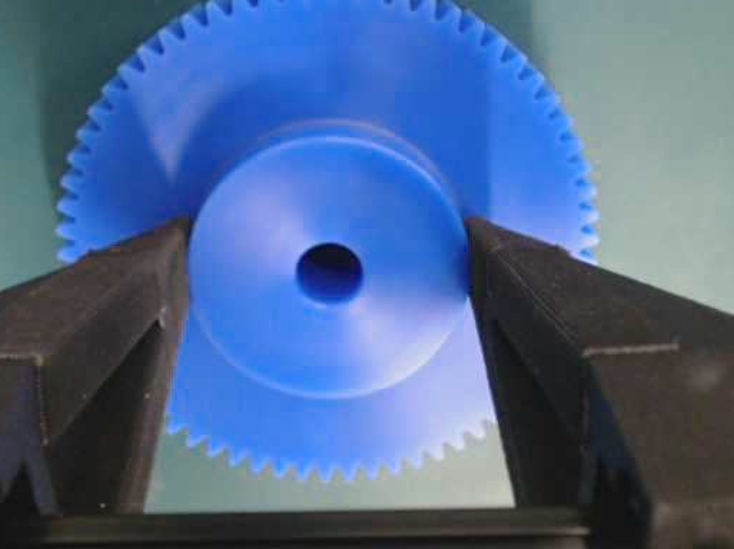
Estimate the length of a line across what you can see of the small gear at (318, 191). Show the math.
Real size ≈ 9.7 cm
Opposite edges: (201, 4), (469, 432)
Size in pixels = √((469 − 201)² + (432 − 4)²) = 505 px
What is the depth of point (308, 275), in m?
0.167
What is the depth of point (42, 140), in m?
0.184
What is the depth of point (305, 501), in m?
0.218
